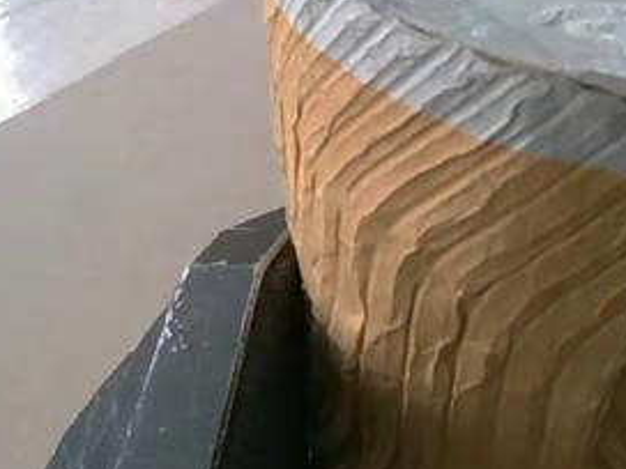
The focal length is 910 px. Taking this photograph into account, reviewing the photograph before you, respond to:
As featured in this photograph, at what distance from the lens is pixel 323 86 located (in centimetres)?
6.6

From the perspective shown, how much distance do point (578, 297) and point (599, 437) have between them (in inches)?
0.53

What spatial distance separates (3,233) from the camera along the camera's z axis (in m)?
0.18

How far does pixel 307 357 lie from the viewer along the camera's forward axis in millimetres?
83

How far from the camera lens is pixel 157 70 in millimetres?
230

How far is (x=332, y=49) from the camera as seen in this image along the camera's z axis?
0.212 feet

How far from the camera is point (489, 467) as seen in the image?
72 millimetres

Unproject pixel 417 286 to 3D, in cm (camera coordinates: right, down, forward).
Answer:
(0.8, 0.4, 6.6)

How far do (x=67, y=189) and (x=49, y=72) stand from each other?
0.154 feet

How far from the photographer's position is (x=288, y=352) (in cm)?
8.1

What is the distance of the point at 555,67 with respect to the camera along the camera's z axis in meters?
0.06

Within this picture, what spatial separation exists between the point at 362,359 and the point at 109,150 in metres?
0.14

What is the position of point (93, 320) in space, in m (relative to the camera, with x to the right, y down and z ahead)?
(-0.038, 0.015, 0.166)

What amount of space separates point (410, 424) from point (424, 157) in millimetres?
23

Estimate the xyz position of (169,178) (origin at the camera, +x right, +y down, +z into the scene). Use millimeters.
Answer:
(-30, -12, 198)

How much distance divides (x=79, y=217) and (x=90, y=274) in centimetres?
1.7

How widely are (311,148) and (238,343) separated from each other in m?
0.02

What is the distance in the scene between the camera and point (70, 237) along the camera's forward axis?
18.3 centimetres
